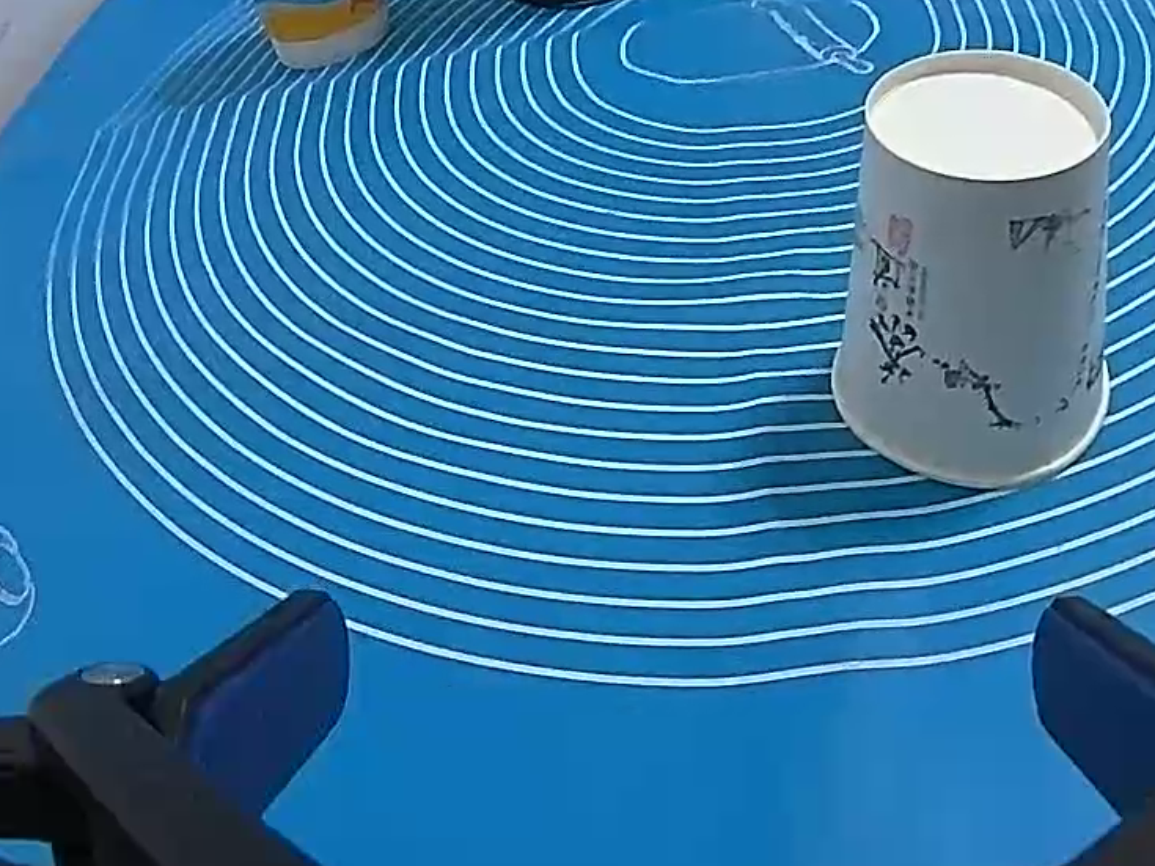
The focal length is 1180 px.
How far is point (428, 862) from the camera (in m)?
0.205
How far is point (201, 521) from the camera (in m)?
0.277
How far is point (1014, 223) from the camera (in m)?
0.223
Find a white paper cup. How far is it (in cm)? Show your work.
Pixel: (968, 363)
Endpoints: (969, 486), (974, 52)
Apparent size = sqrt((974 - 969)**2 + (486 - 52)**2) = 434 px
Actual size ~ 9.7 cm
Distance from the camera = focal length * actual size / apparent size = 1180 * 9.7 / 434 = 26.4 cm
